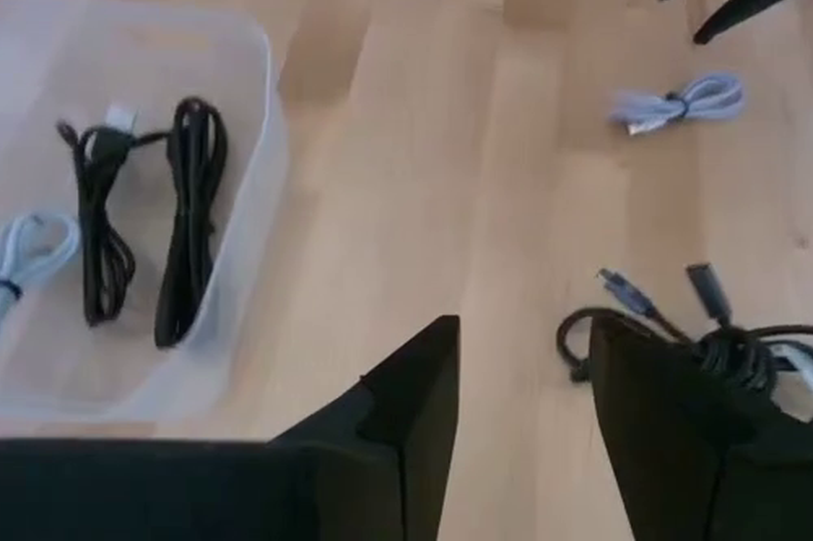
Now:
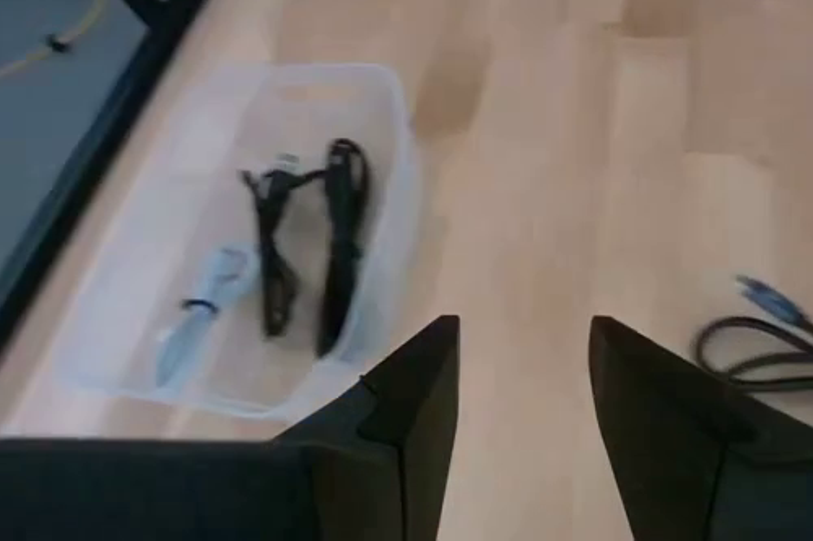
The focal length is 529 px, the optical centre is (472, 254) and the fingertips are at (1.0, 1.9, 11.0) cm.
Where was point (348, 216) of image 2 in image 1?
[197, 187]
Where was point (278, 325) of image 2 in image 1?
[108, 310]
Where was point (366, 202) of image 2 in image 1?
[222, 172]
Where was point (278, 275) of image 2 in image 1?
[112, 251]
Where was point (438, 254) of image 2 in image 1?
[303, 234]
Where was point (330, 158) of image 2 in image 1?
[178, 118]
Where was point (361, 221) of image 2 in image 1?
[216, 194]
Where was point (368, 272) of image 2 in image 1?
[222, 251]
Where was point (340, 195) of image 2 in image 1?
[188, 162]
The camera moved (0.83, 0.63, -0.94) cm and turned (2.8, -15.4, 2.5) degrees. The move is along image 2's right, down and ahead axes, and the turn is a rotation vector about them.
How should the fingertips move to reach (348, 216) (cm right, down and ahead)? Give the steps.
Same point in image 1: (197, 187)
Lens distortion: small, but the parallax is too slight for a reliable depth
Depth by eye: about 33.1 cm
Right of the camera = (x - centre x) * depth / focal length = (348 - 472) * 33.1 / 529 = -7.8 cm
Down from the camera = (y - centre y) * depth / focal length = (216 - 254) * 33.1 / 529 = -2.4 cm
From the fingertips = (right, down, depth) - fingertips = (-7.8, -2.4, 33.1) - (1.0, 1.9, 11.0) = (-8.8, -4.3, 22.1) cm
If I closed now, would that point be between the fingertips? no
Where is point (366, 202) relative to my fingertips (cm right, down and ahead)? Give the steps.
Same point in image 1: (222, 172)
Lens distortion: small, but the parallax is too slight for a reliable depth
Depth by eye: about 35.2 cm
Right of the camera = (x - centre x) * depth / focal length = (366 - 472) * 35.2 / 529 = -7.1 cm
Down from the camera = (y - centre y) * depth / focal length = (202 - 254) * 35.2 / 529 = -3.5 cm
From the fingertips = (right, down, depth) - fingertips = (-7.1, -3.5, 35.2) - (1.0, 1.9, 11.0) = (-8.1, -5.4, 24.2) cm
If I closed now, would that point be between the fingertips? no
